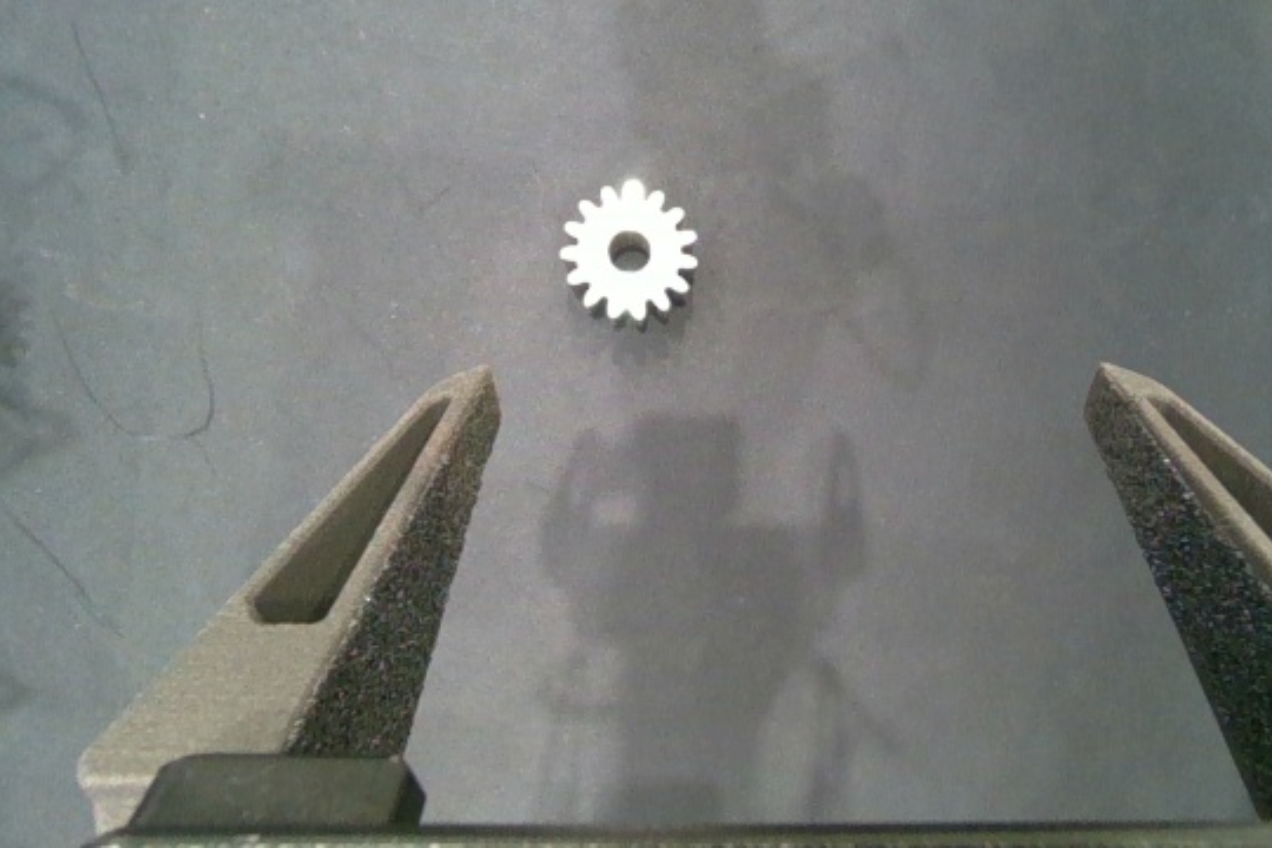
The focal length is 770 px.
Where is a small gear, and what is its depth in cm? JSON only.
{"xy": [625, 232], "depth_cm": 28.7}
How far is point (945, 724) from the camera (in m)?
0.328
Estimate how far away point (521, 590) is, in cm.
30.9
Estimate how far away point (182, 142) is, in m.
0.292
